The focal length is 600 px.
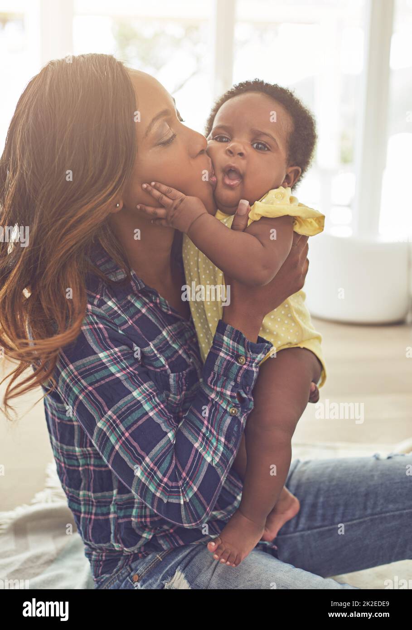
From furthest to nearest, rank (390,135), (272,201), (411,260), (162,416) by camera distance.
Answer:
1. (390,135)
2. (411,260)
3. (272,201)
4. (162,416)

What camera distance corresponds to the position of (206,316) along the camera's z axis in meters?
1.20

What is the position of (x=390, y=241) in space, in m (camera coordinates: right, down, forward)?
(1.29, -0.51, 4.23)

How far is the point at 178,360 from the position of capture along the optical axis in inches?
42.8

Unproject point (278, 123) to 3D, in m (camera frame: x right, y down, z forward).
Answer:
(0.15, -0.41, 1.28)

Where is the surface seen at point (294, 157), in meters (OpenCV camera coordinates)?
(0.20, -0.35, 1.34)

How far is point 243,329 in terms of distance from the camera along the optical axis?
1.02 m

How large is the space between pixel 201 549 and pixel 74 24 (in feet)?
14.0

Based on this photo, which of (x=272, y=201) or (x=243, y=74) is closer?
(x=272, y=201)

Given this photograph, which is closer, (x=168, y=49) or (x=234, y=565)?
(x=234, y=565)

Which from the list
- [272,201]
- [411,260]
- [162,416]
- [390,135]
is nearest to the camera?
[162,416]

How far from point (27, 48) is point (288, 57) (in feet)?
6.99

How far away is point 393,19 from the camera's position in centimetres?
487

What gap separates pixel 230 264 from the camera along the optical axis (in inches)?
40.9

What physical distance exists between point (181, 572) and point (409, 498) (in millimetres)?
501

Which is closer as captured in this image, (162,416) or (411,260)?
(162,416)

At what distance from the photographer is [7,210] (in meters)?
1.00

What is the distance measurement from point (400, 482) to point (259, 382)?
1.20 feet

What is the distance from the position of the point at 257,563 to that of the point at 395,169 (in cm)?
471

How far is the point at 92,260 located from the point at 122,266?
0.05 metres

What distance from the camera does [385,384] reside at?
312cm

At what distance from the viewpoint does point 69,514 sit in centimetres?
179

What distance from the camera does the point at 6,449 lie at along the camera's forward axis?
2303 millimetres
